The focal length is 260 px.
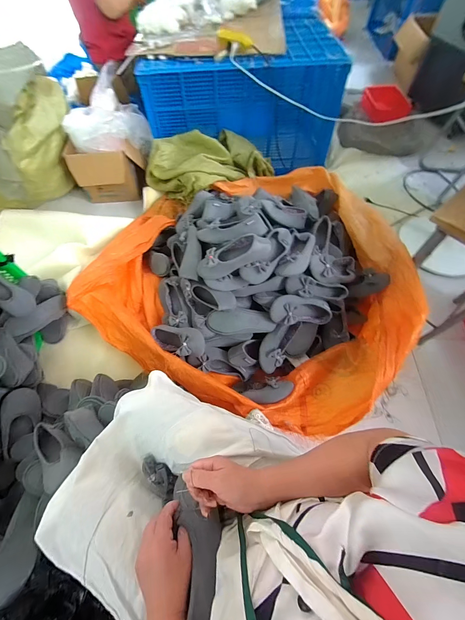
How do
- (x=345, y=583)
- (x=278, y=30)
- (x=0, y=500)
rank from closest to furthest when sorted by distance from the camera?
(x=345, y=583), (x=0, y=500), (x=278, y=30)

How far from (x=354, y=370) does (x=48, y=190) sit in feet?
5.709

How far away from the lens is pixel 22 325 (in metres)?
0.924

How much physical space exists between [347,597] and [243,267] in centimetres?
70.7

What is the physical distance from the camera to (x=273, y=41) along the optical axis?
129.4 cm

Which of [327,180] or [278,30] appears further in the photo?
[278,30]

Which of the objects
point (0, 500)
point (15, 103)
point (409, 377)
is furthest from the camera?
point (15, 103)

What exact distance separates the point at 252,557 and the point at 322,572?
0.130 m

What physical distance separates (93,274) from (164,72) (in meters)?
0.996

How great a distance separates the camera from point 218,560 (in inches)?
14.05

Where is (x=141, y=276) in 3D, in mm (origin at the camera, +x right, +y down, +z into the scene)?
(-396, -145, 1116)

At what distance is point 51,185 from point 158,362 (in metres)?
1.262

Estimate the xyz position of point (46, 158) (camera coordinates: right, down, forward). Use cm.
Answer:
(-96.0, -78.4, 132.1)

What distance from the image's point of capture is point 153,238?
1.165m

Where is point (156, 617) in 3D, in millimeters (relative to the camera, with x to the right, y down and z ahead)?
(-98, 395, 328)

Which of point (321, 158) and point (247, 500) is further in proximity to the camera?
point (321, 158)

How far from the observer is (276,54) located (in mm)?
1223

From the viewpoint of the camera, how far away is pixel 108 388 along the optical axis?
0.857 metres

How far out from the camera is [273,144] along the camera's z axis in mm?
1472

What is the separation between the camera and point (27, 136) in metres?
1.205

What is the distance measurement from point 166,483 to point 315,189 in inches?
51.56

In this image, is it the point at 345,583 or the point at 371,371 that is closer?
the point at 345,583

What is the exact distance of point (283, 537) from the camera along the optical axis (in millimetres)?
267
